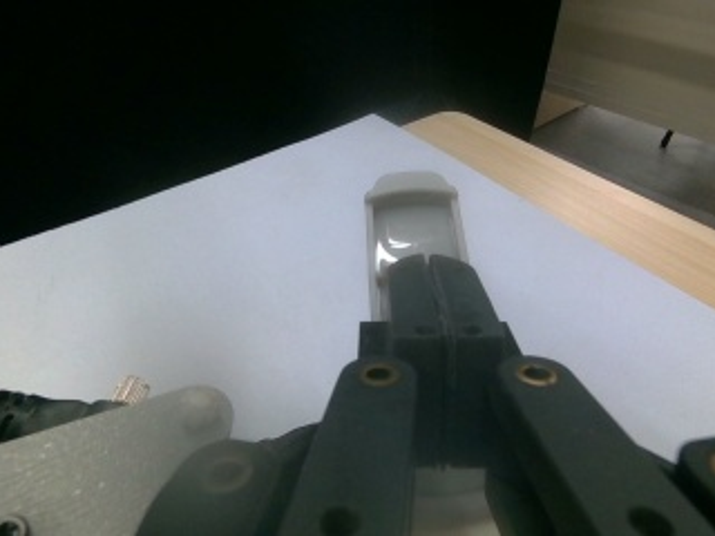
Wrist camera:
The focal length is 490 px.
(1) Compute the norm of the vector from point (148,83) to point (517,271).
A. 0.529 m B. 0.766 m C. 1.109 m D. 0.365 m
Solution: A. 0.529 m
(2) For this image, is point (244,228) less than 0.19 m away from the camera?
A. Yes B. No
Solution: B. No
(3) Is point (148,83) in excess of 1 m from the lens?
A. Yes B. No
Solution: B. No
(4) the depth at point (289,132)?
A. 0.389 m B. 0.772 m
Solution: B. 0.772 m
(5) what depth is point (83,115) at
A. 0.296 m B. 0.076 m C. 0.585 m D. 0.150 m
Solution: C. 0.585 m
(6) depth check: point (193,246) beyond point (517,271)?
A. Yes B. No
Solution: A. Yes
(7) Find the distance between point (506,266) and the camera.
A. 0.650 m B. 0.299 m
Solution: B. 0.299 m
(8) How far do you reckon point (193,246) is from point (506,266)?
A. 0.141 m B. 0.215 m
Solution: B. 0.215 m
